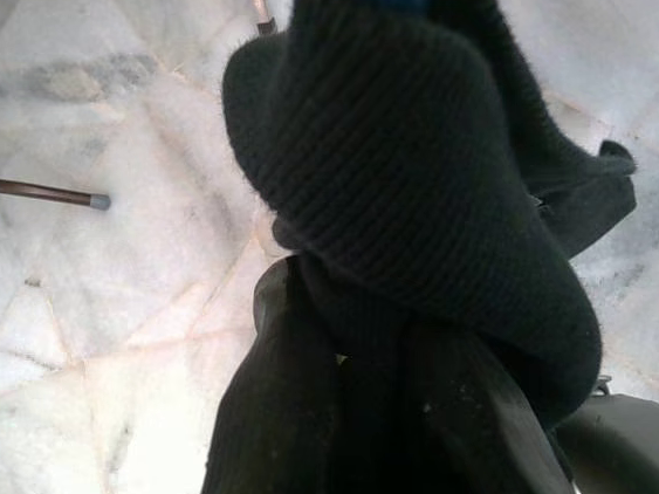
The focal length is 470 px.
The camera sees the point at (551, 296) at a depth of 2.7 in.
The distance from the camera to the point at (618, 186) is 4.9 in.
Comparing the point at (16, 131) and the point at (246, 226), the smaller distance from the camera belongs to the point at (246, 226).
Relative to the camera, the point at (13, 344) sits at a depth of 30.1 in.
